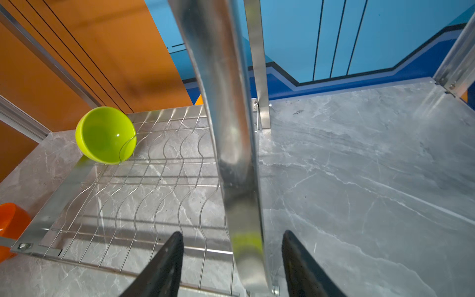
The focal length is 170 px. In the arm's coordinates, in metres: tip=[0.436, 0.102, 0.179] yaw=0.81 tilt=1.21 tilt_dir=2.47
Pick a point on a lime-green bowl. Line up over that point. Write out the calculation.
Lime-green bowl: pixel (106, 139)
Spot straight below the gripper: (233, 240)
Gap right in the image: about -0.306 m
Gap up in the image: about 0.223 m
Image right, in the arm's axes = (cos(yaw), sin(yaw)) = (cos(0.81), sin(0.81)) = (0.689, 0.724)
Image up, in the arm's axes = (-sin(yaw), cos(yaw)) = (-0.724, 0.689)
Move = gap right * image right + gap up * image up = -0.306 * (0.689, 0.724) + 0.223 * (-0.724, 0.689) = (-0.372, -0.068) m
Target = tip + move = (0.436, 0.102) + (-0.372, -0.068) = (0.064, 0.034) m
Distance to move = sqrt((-0.372)^2 + (-0.068)^2) = 0.378 m
Lined up already (within 0.02 m)? 0.378 >= 0.02, so no
